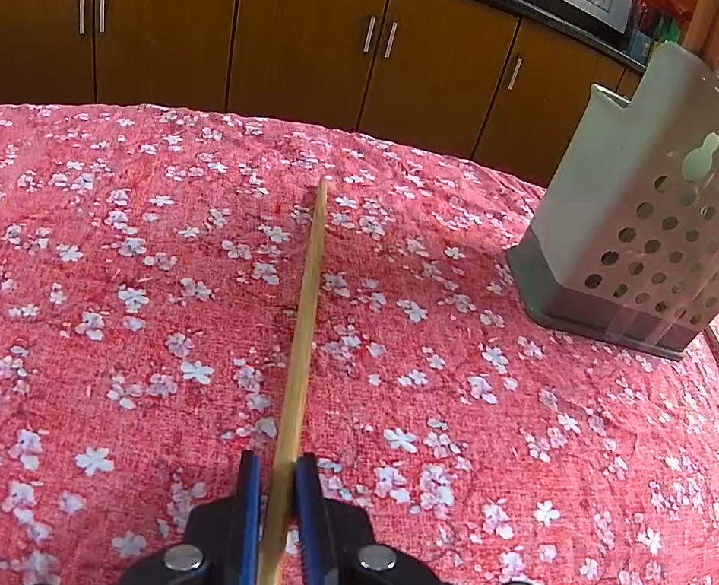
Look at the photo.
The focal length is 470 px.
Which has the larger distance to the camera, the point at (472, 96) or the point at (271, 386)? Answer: point at (472, 96)
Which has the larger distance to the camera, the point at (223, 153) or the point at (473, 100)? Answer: point at (473, 100)
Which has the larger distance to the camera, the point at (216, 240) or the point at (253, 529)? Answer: point at (216, 240)
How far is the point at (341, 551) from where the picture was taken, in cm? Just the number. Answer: 7.9
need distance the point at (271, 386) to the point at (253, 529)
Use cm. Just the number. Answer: 6.8
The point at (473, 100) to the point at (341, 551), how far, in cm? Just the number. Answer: 141.9
